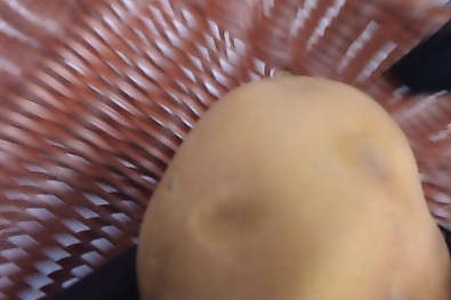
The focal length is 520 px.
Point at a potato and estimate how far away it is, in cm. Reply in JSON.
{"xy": [296, 273], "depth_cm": 8.0}
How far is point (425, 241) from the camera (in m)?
0.09
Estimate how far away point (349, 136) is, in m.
0.09
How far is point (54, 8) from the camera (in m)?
0.20
